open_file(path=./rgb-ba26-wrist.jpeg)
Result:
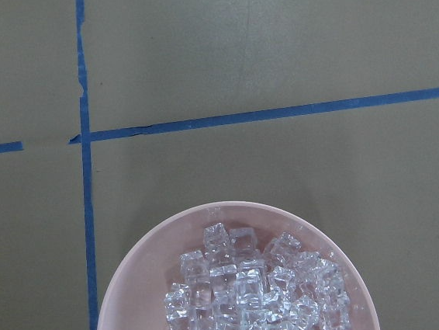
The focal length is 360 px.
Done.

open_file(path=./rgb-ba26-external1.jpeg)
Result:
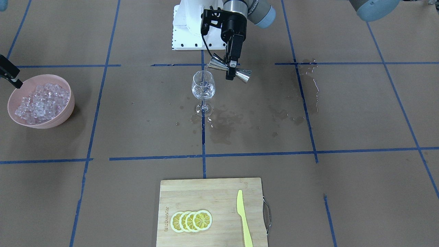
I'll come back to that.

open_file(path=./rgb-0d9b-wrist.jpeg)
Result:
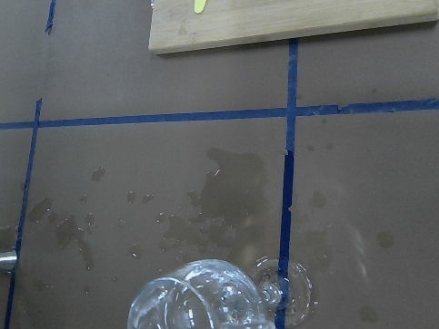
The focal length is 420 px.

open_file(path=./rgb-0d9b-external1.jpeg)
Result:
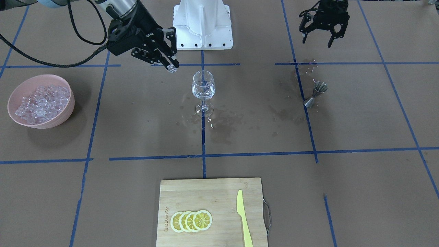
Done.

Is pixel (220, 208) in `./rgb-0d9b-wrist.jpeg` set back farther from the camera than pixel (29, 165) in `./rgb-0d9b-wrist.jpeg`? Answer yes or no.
No.

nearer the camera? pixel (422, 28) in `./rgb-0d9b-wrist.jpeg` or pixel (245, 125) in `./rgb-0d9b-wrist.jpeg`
Pixel (422, 28) in `./rgb-0d9b-wrist.jpeg`.

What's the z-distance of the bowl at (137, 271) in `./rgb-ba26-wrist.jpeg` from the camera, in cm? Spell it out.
Twenty-nine centimetres.

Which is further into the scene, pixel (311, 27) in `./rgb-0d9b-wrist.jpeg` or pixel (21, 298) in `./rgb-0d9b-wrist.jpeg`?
Pixel (21, 298) in `./rgb-0d9b-wrist.jpeg`.

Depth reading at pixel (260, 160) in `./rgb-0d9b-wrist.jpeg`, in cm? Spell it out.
Forty-six centimetres.

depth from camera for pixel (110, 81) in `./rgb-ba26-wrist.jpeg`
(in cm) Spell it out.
Thirty-nine centimetres.

